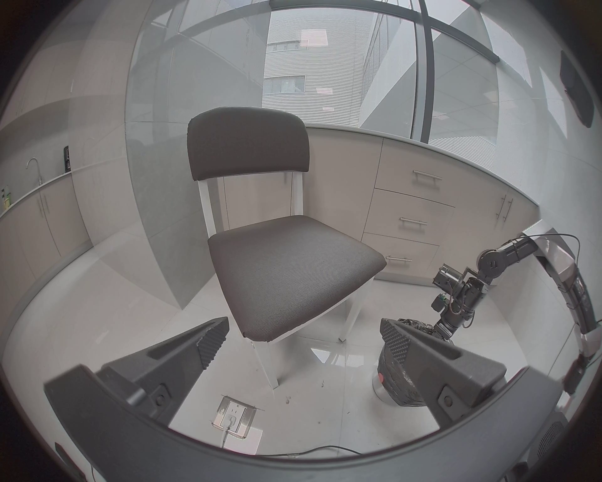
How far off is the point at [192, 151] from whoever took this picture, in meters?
0.328
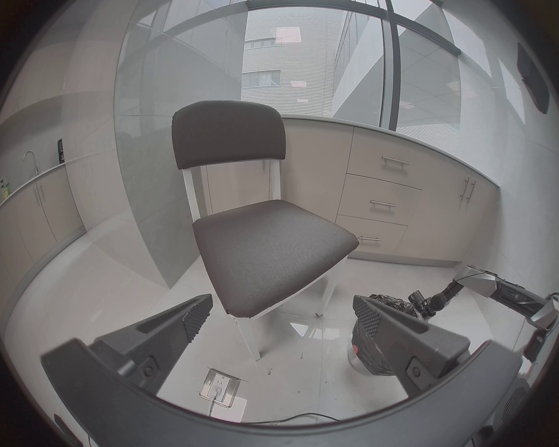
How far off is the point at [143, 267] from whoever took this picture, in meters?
0.612
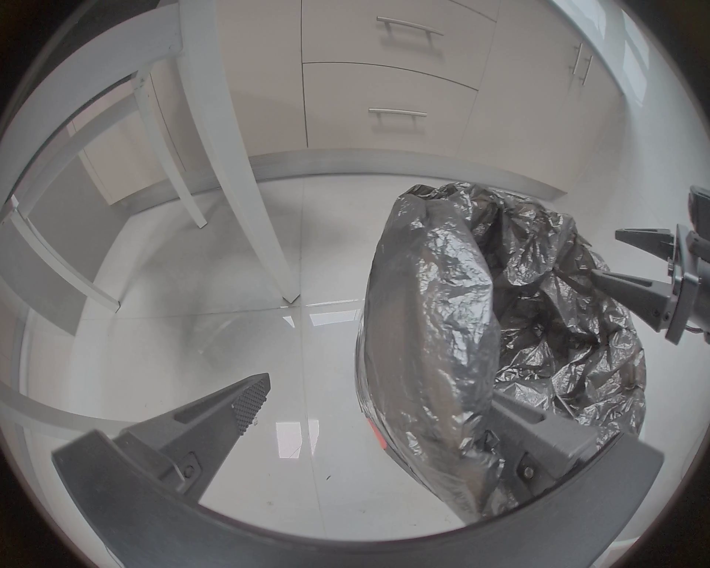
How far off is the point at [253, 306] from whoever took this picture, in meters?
0.327
